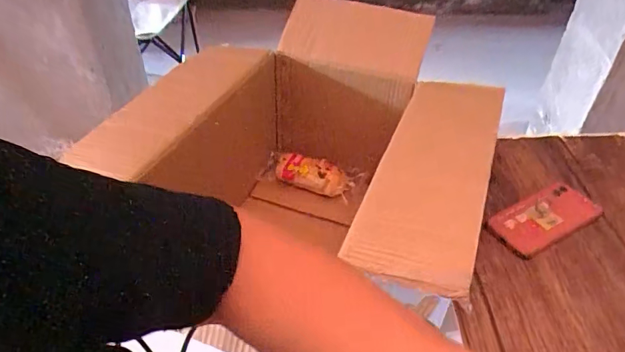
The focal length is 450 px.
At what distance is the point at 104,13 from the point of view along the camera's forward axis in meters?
1.115

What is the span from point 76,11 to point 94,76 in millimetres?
155

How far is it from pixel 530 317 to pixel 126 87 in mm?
1074

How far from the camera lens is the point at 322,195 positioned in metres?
0.861

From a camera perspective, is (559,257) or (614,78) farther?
(614,78)

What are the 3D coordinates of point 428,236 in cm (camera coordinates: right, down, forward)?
(12.4, 6.4, 47.9)

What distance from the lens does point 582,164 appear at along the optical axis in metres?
0.725

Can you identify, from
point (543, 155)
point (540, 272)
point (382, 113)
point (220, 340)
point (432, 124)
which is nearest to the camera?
point (220, 340)

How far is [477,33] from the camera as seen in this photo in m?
2.125

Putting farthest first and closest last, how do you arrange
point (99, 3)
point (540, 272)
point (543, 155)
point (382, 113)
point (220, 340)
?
point (99, 3) → point (382, 113) → point (543, 155) → point (540, 272) → point (220, 340)

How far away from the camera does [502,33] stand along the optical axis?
2.094 metres

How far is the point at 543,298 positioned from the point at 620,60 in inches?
33.70

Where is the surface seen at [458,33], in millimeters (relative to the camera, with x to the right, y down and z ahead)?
(685, -669, 2096)

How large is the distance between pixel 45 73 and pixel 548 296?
3.926ft

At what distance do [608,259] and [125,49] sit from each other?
1.133 m

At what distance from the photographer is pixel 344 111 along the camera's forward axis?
84.5cm

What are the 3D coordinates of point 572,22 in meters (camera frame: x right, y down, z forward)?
(0.738, -0.437, 1.273)

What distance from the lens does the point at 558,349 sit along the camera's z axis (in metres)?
0.500

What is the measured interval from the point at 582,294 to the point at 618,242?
0.113 m

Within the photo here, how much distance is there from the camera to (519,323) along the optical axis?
0.528 meters

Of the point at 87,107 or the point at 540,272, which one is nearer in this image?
the point at 540,272

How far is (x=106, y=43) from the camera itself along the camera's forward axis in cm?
113.4

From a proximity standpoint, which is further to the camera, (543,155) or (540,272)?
(543,155)
